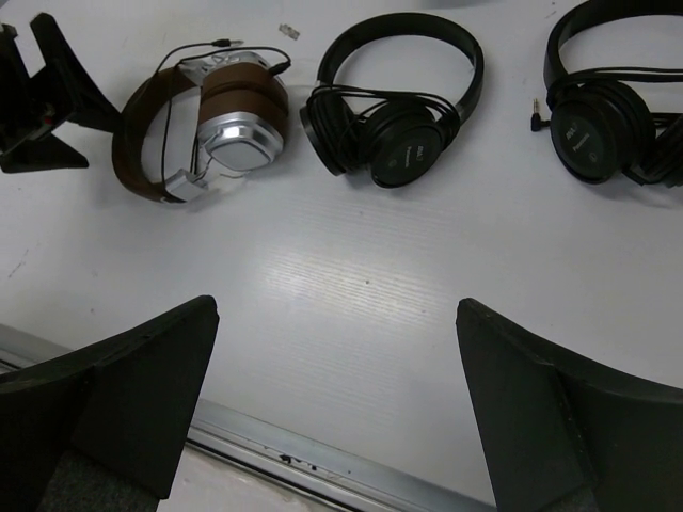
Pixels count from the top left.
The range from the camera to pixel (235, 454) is 0.359 meters.
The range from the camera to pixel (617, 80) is 0.273 meters.
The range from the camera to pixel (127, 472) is 0.092 meters.
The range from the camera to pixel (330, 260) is 0.371 meters.
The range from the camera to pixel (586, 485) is 0.069 meters.
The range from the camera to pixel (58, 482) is 0.072 meters.
